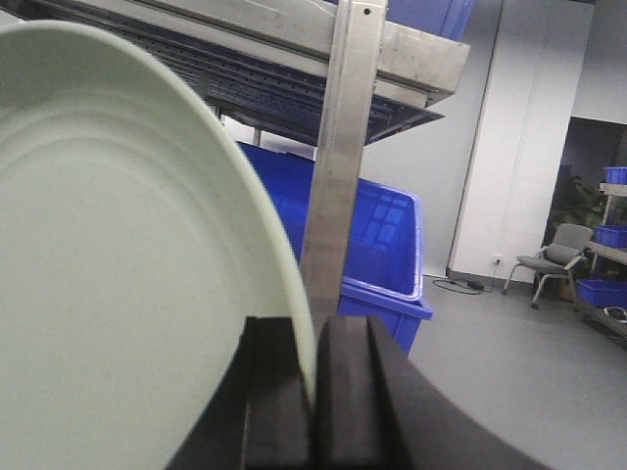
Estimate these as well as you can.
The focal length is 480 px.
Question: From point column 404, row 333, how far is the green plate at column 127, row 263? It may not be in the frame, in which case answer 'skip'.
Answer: Around 0.728 m

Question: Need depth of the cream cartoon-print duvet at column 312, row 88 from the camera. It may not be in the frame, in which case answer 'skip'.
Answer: skip

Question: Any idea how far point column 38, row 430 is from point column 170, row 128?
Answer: Around 0.108 m

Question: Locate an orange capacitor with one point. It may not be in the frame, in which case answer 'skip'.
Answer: skip

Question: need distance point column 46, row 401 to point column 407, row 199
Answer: Around 1.112 m

